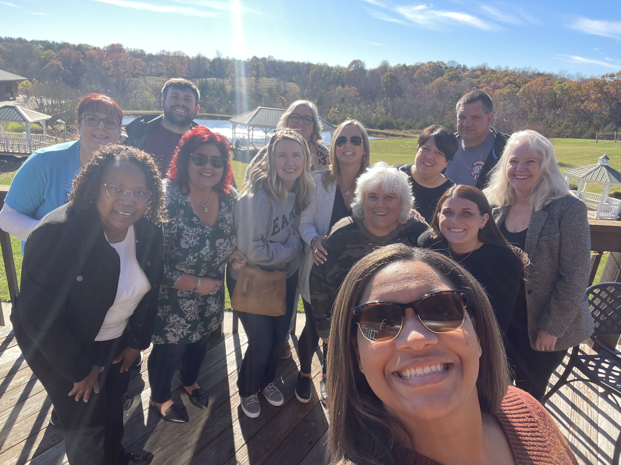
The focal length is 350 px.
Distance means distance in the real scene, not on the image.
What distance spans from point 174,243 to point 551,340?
7.50ft

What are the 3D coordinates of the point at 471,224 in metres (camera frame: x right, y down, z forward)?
(0.88, -0.04, 1.92)

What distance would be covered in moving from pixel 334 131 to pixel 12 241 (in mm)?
7758

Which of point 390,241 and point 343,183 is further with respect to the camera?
point 343,183

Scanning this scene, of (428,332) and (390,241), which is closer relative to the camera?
(428,332)

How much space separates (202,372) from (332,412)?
189 centimetres

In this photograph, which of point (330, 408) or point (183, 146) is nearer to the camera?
point (330, 408)

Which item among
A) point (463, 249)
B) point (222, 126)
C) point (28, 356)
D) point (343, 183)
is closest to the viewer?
point (28, 356)

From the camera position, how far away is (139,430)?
2.18 meters

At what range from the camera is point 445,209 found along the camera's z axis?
1.98m

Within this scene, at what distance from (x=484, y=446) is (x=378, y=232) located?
1.28 metres

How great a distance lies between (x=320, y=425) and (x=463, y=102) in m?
3.14

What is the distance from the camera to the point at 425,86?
63.5 meters

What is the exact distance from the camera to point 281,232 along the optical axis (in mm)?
2467

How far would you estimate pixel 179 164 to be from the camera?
6.97 feet

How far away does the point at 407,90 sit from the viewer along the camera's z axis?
65.2 m

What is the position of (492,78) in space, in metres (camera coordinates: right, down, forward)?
(30.21, -25.58, 58.09)

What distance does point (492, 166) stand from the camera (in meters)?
3.17

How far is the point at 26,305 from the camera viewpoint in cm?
144

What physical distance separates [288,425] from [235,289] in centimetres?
96

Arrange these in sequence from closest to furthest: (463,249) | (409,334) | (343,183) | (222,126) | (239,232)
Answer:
(409,334) < (463,249) < (239,232) < (343,183) < (222,126)

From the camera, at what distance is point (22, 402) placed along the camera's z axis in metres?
2.29

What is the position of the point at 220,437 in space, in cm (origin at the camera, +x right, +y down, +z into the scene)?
(-56, 127, 217)
